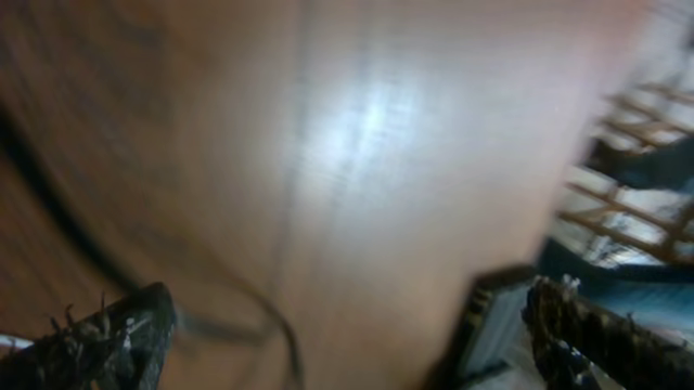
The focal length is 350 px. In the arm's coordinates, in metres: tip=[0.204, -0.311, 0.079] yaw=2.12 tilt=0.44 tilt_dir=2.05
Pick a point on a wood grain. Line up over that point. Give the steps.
Wood grain: at (315, 146)
Going straight down, the gripper lands at: (263, 189)
Gap right in the image ≈ 0.026 m
Gap up in the image ≈ 0.018 m
Image right, in the arm's axes = (cos(yaw), sin(yaw)) = (cos(2.12), sin(2.12)) = (-0.522, 0.853)
Image up, in the arm's axes = (-sin(yaw), cos(yaw)) = (-0.853, -0.522)
Move = gap right × image right + gap up × image up = 0.026 × (-0.522, 0.853) + 0.018 × (-0.853, -0.522) = (-0.029, 0.013) m
Goal = tip + move = (0.204, -0.311) + (-0.029, 0.013) = (0.175, -0.298) m
Distance to move = √((-0.029)² + 0.013²) = 0.032 m
Lined up before moving (within 0.02 m)? 0.032 ≥ 0.02, so no
